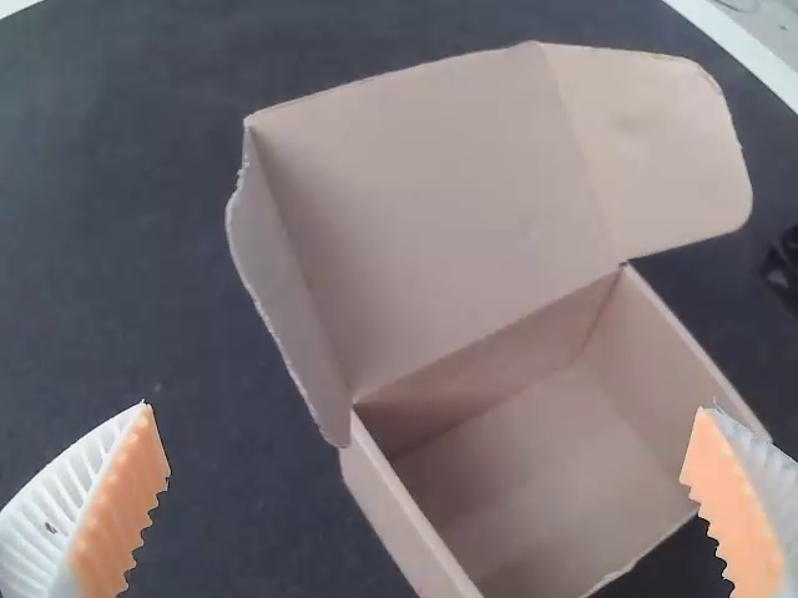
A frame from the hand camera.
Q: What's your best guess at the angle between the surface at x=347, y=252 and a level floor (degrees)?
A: 44
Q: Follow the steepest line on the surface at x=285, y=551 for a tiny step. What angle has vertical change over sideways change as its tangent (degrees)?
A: 0
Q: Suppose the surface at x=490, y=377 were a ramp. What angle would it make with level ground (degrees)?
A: 88
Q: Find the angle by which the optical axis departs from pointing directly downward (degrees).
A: 36
